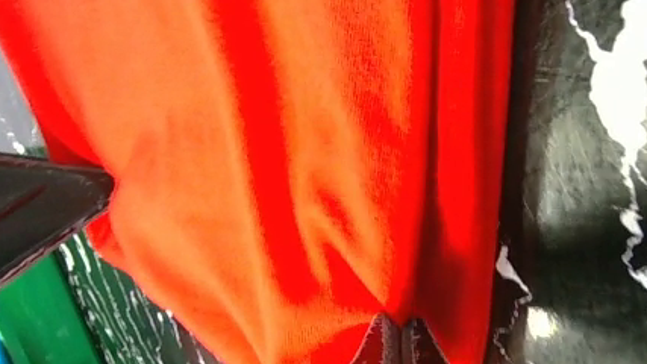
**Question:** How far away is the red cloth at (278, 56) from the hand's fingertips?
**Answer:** Something like 7.7 cm.

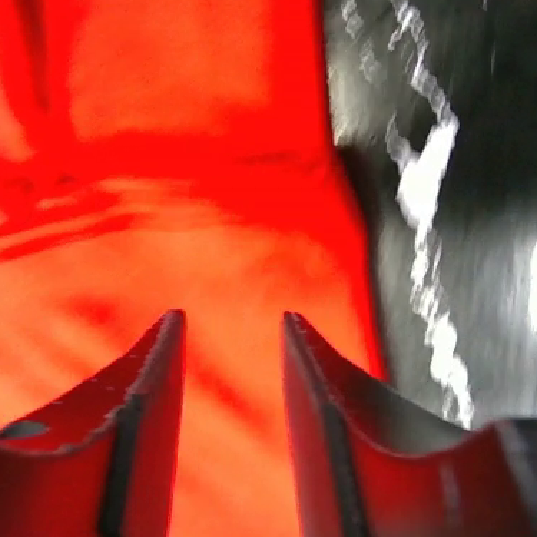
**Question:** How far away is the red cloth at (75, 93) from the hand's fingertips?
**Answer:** Something like 10.1 cm.

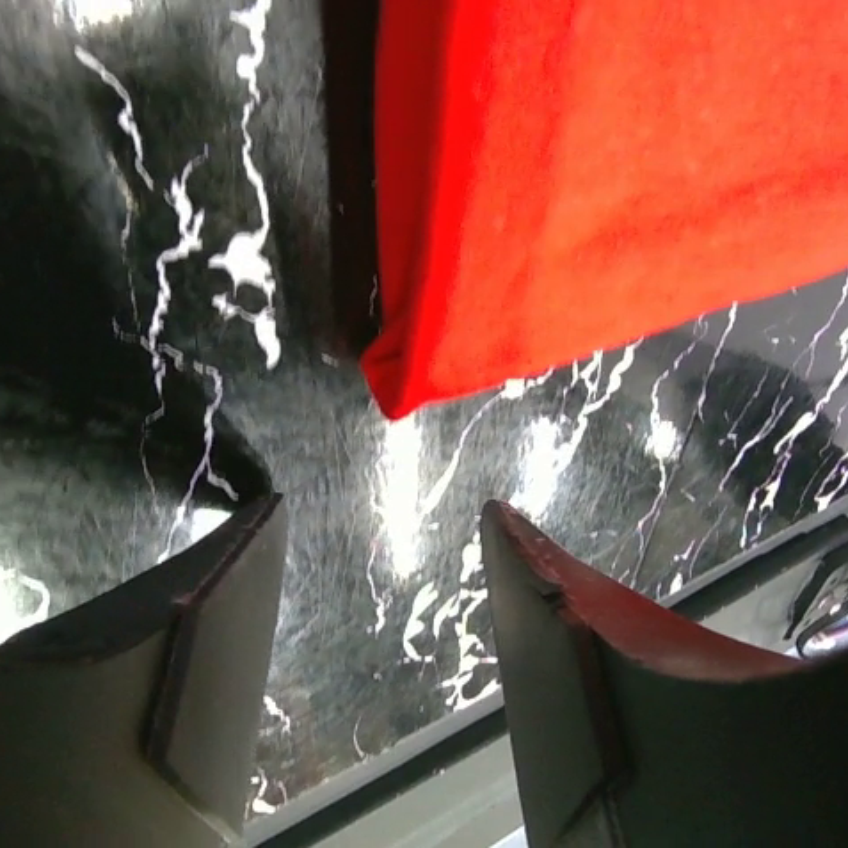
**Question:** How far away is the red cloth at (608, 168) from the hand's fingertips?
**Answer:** Something like 8.4 cm.

